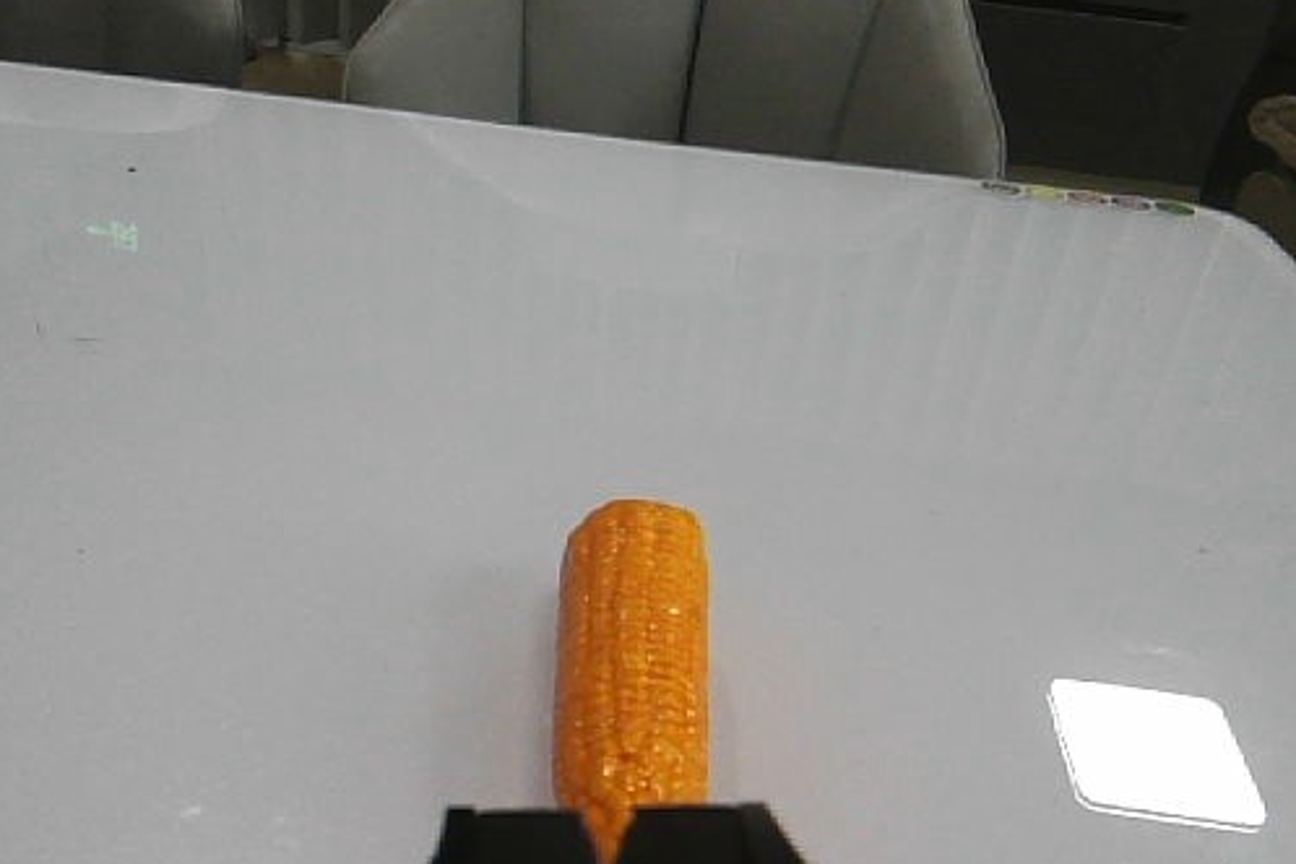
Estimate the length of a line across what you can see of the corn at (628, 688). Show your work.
Physical size: about 4.0 cm
Endpoints: (555, 688), (709, 688)
Size in the image = 709 - 555 = 154 px
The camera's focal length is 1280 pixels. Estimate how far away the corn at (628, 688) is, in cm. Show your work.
Depth = focal length * physical size / size in the image = 1280 * 4.0 / 154 = 33.2 cm
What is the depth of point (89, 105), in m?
0.801
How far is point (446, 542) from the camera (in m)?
0.434
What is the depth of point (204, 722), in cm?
34.9
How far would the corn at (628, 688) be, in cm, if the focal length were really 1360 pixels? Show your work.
Depth = focal length * physical size / size in the image = 1360 * 4.0 / 154 = 35.3 cm
